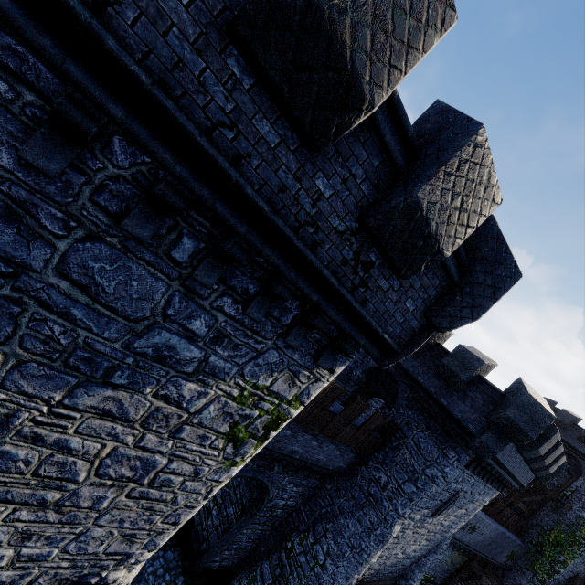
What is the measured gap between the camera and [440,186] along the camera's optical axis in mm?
3738

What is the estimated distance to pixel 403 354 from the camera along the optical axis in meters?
5.94

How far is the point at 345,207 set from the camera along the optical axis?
13.0 feet

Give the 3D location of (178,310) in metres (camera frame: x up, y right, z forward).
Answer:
(-0.26, -1.65, 4.23)

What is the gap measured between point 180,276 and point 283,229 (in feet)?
5.15

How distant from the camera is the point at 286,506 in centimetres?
1519

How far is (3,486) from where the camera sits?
4453 mm

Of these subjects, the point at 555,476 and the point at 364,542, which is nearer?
the point at 364,542

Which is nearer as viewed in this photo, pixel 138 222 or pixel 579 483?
pixel 138 222

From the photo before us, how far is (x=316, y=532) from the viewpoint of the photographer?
46.1 ft

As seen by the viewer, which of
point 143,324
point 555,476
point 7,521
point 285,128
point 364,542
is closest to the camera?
point 285,128

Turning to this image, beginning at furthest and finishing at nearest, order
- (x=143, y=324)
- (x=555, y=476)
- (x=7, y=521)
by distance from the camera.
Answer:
1. (x=555, y=476)
2. (x=7, y=521)
3. (x=143, y=324)

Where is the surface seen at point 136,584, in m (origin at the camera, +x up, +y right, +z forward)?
(-12.28, -6.55, 12.30)

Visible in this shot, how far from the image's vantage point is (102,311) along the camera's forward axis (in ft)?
12.5

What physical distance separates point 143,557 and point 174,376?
5.34 metres

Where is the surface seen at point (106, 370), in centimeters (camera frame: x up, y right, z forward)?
(-113, -269, 423)

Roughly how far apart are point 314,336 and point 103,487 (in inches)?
184

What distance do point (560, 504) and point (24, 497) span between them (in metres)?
41.6

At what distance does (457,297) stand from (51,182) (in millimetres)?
6347

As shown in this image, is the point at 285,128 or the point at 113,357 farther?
the point at 113,357

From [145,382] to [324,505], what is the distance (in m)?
14.4

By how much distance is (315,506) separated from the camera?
15.0m

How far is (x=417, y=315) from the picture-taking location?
5.69 meters
